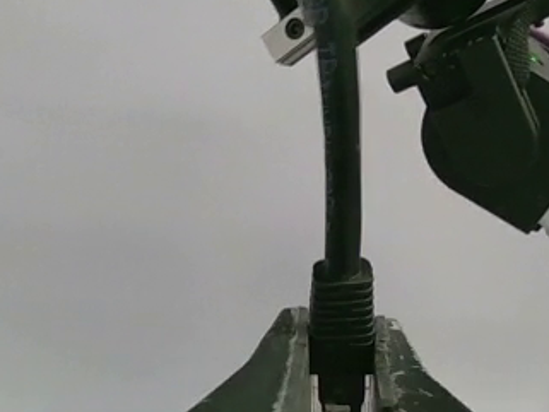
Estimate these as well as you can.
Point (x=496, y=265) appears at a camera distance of 665 mm.
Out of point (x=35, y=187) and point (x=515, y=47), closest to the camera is point (x=515, y=47).
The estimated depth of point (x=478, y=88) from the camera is 238 mm.
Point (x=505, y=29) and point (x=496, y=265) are 473 mm apart.
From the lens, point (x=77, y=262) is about 634 mm away.
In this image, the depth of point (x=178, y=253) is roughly 636 mm.
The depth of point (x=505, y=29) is 233 mm.
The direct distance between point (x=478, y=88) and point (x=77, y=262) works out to 479 mm.
